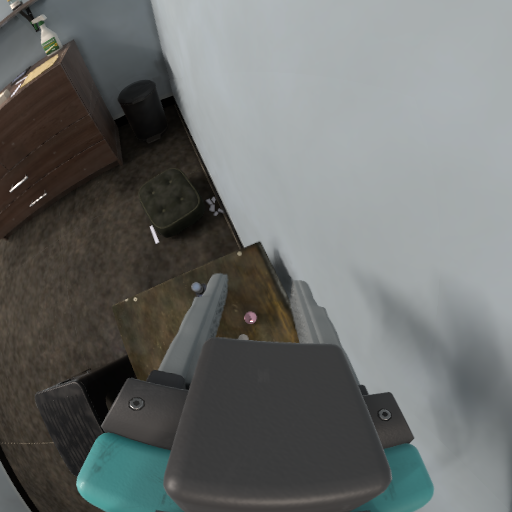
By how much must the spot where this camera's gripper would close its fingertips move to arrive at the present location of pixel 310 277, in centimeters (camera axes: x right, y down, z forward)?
(9.1, 1.4, 22.7)

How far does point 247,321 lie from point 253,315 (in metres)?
0.016

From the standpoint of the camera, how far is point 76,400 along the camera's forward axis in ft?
1.649

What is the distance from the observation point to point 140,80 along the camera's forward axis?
3.402 ft

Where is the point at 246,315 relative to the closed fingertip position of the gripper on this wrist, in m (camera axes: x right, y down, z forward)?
(-0.020, 0.090, 0.266)

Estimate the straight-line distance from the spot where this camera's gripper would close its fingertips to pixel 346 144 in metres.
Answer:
0.137

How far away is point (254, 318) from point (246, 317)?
0.015 meters

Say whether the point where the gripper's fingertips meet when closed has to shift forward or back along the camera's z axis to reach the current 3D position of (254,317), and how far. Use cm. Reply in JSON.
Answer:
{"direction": "forward", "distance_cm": 26.6}

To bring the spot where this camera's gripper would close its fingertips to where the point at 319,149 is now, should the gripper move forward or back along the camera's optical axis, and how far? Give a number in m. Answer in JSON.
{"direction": "forward", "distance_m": 0.044}

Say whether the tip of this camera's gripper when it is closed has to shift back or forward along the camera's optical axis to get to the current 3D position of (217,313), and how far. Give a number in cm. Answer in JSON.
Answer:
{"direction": "back", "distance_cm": 4.8}

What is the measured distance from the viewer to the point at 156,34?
872 millimetres

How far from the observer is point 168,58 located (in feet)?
2.904

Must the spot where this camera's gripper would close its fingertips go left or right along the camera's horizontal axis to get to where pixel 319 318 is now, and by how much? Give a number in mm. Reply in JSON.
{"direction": "right", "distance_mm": 31}

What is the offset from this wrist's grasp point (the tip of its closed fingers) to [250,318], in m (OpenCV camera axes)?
(-0.013, 0.095, 0.264)

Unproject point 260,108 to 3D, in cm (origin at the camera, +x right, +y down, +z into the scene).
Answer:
(0.6, -20.7, 28.4)

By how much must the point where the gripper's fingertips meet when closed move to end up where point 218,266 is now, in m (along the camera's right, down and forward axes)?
(-0.082, -0.001, 0.325)

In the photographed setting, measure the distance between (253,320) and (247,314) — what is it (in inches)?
0.63

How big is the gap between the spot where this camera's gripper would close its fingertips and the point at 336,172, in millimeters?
131

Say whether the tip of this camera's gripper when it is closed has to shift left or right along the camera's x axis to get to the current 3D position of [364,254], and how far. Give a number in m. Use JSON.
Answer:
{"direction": "right", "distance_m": 0.105}

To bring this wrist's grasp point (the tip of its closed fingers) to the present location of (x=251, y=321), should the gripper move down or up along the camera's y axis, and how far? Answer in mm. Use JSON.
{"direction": "down", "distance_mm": 101}
